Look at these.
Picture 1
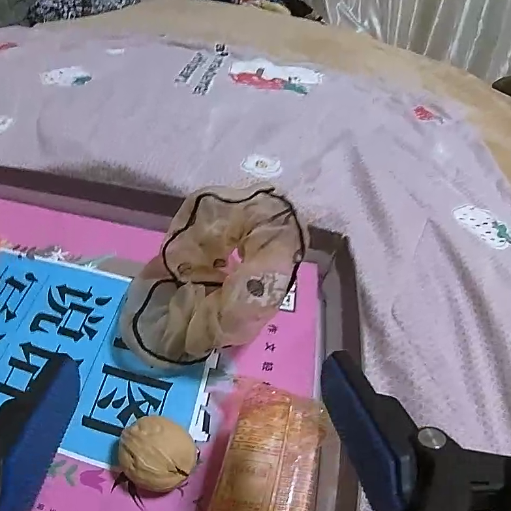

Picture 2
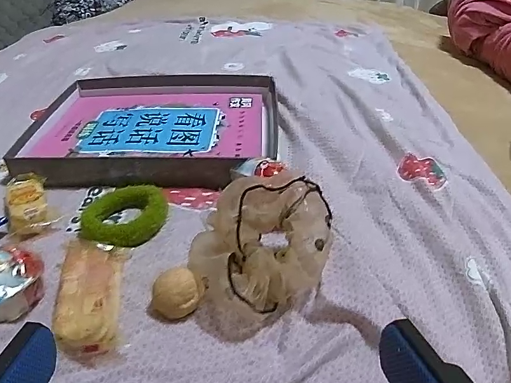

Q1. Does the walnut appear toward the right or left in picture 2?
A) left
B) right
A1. A) left

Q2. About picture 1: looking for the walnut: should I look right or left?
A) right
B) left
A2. B) left

